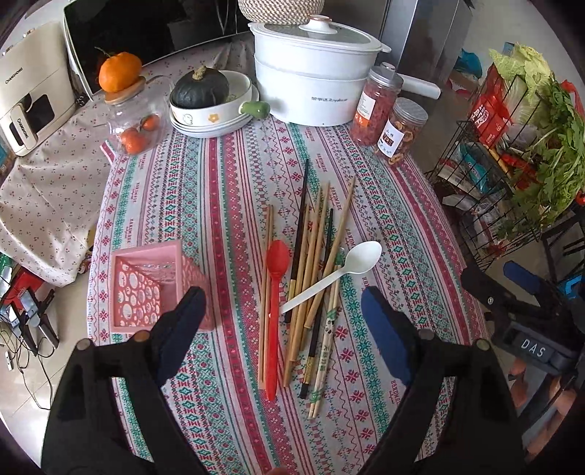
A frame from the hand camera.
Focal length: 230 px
<question>By how much does the camera's distance to the green squash at <208, 102> exceed its distance to the white spoon at <336, 272>, in mm?</question>
<answer>The green squash at <208, 102> is farther by 54 mm.</answer>
<question>By how much does the camera's distance to the white electric pot at <314, 80> exceed its distance to the pink perforated holder at <146, 289>, in mm?</question>
<answer>The white electric pot at <314, 80> is farther by 77 mm.</answer>
<question>By how much does the camera's distance to point <242, 59> exceed its distance to the red spoon at <275, 292>, in mm?</question>
<answer>Point <242, 59> is farther by 249 mm.</answer>
<question>By how much does the camera's distance to point <199, 114> exceed its distance to point <325, 381>, in mm?</question>
<answer>Point <199, 114> is farther by 94 mm.</answer>
<question>By how much does the camera's distance to point <461, 241> exceed its distance to point <285, 144>, in mm?</question>
<answer>Point <461, 241> is farther by 55 mm.</answer>
<question>What's the depth to point <310, 149>, in mm?</question>
<answer>Close to 361 mm.</answer>
